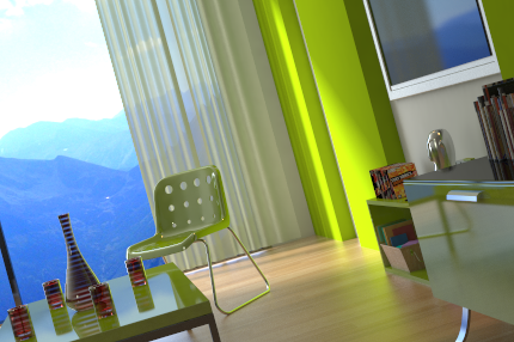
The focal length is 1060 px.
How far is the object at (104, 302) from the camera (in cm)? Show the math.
Opposite edges: (98, 284), (107, 318)
Real span ≈ 13.2 cm
Span in pixels = √((107 - 98)² + (318 - 284)²) = 35 px
Distance from the camera = focal length × real span / span in pixels = 1060 × 13.2 / 35 = 399.8 cm
